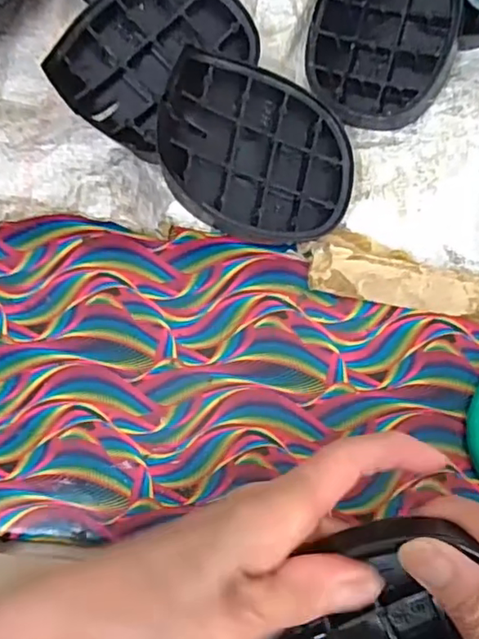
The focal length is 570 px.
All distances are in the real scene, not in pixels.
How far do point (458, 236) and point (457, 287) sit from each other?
0.037m

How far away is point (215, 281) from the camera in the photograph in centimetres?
34.8

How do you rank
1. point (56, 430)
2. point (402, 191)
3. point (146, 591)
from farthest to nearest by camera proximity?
point (402, 191) > point (56, 430) > point (146, 591)

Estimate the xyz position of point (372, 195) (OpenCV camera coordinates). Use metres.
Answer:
(0.082, -0.075, 0.358)

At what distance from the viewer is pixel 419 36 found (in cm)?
36.8

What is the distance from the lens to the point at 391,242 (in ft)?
1.147

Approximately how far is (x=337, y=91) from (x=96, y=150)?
15.2 centimetres

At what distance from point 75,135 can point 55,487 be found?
20.9 centimetres

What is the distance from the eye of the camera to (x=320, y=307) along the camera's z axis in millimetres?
339

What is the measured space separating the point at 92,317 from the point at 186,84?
0.454 ft

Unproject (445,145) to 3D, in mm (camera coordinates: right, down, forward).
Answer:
(127, -105, 359)

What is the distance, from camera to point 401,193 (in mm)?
355

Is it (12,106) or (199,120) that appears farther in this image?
(12,106)

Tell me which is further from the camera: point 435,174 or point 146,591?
point 435,174

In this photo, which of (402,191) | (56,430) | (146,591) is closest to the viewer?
(146,591)

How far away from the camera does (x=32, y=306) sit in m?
0.348

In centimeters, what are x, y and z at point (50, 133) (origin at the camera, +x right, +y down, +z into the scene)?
(-11.5, -11.1, 37.0)

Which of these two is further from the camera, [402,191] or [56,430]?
[402,191]

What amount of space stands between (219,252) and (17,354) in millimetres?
133

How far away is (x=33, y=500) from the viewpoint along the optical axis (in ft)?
1.015

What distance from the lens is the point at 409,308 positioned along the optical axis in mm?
334

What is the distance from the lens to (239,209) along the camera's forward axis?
13.47 inches

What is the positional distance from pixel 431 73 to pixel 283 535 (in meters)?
0.291
